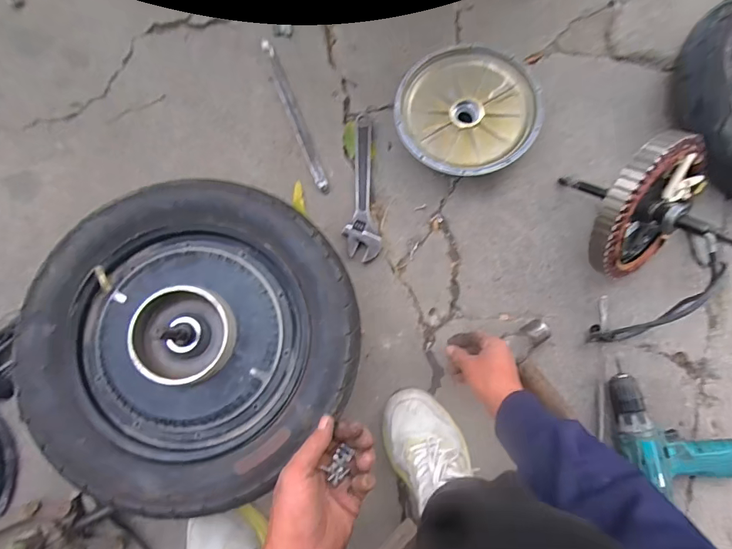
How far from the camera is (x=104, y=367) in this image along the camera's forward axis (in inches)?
18.19

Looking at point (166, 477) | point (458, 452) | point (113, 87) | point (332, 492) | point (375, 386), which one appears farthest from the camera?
point (113, 87)

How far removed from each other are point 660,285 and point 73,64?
1.054 m

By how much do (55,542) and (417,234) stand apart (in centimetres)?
63.5

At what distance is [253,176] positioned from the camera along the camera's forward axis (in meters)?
0.676

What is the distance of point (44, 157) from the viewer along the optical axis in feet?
2.215

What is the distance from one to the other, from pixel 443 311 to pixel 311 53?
489mm

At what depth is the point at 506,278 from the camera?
2.154 ft

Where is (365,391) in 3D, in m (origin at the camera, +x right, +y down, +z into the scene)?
(0.000, 0.175, 0.619)

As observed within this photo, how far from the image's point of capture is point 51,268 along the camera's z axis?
46.7 cm

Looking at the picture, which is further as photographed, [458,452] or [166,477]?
[458,452]

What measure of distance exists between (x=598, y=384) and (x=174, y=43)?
2.885ft

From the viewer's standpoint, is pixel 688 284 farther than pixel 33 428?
Yes

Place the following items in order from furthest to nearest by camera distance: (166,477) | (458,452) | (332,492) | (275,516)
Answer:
(458,452) → (166,477) → (332,492) → (275,516)

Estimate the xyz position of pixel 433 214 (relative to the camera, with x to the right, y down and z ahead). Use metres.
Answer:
(0.111, -0.098, 0.676)

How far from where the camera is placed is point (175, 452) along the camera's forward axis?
0.450 m

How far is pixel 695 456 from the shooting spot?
574 mm

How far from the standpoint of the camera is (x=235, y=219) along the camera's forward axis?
19.55 inches

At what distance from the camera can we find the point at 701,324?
638 mm

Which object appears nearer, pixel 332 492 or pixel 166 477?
pixel 332 492

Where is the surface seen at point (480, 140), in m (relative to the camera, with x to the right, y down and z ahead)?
(0.180, -0.212, 0.653)

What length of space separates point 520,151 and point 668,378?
1.335ft

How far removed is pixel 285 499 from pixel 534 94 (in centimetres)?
63.8
